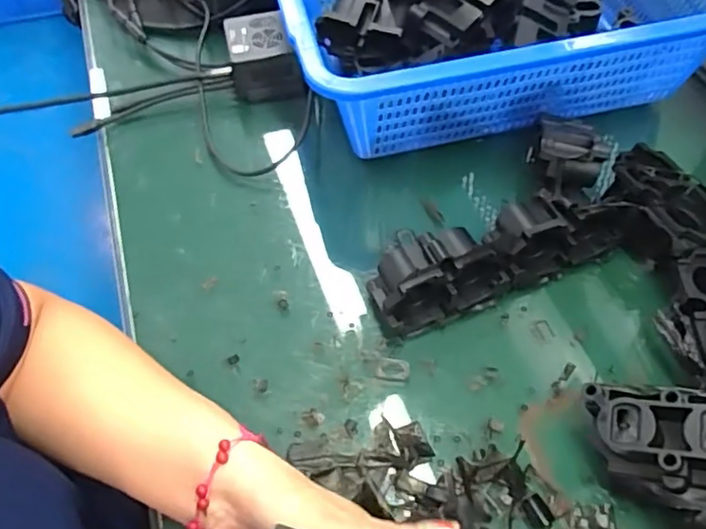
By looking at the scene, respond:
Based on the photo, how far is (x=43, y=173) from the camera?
5.655 ft

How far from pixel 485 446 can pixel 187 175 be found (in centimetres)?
36.1

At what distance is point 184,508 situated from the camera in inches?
12.07

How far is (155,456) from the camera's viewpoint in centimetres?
31.5

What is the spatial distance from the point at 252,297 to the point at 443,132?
0.742 ft

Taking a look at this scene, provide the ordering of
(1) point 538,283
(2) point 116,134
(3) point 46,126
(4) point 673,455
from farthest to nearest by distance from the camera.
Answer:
1. (3) point 46,126
2. (2) point 116,134
3. (1) point 538,283
4. (4) point 673,455

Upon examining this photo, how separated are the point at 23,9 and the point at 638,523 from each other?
2.52 m

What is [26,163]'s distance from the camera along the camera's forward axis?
1.73 m

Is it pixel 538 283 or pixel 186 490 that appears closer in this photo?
pixel 186 490

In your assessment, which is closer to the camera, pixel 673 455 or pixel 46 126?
pixel 673 455

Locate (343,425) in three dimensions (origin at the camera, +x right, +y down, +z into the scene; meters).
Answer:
(-0.006, 0.112, 0.408)

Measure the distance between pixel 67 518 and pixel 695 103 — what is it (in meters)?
0.72

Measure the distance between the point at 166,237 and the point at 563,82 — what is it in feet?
1.21

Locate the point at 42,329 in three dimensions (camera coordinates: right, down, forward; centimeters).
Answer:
(-19.4, 4.1, 36.5)

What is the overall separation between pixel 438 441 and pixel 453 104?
0.27 meters

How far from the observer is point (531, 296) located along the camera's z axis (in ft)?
1.52

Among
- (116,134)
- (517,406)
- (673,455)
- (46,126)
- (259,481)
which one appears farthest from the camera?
(46,126)

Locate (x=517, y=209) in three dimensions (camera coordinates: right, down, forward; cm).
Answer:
(12.9, -4.3, 46.1)

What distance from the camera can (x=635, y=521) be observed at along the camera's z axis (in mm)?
377

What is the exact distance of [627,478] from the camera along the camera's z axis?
0.36 metres

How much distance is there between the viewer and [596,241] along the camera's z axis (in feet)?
1.56

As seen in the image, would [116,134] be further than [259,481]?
Yes

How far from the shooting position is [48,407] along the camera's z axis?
13.20 inches
